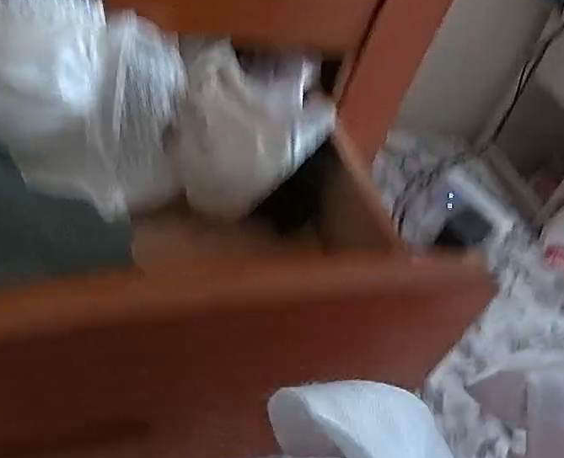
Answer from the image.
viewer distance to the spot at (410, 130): 34.0 in
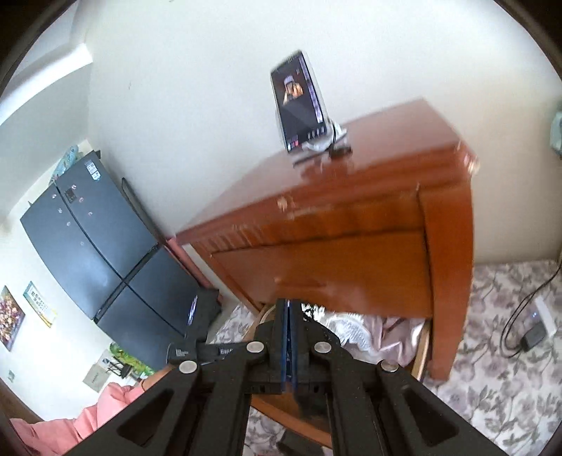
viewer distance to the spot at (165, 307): 58.5 in
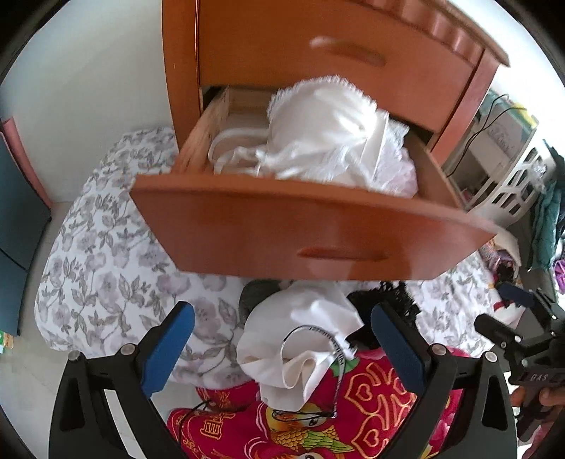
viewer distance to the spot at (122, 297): 12.9 in
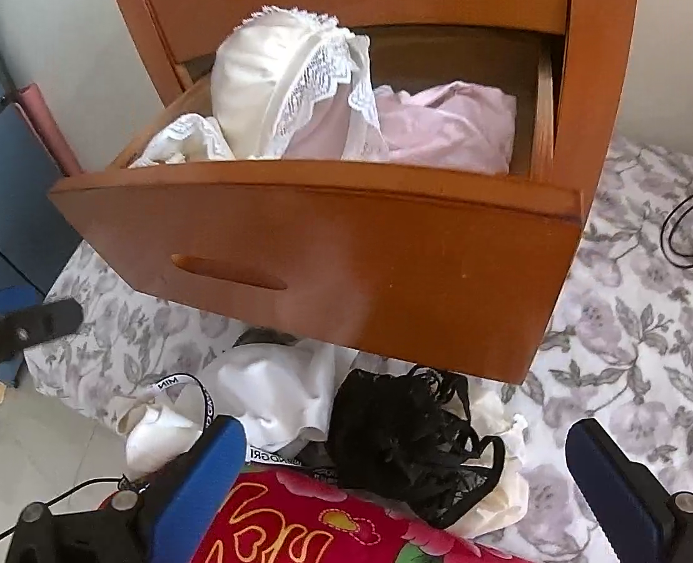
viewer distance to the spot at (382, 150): 9.0 in
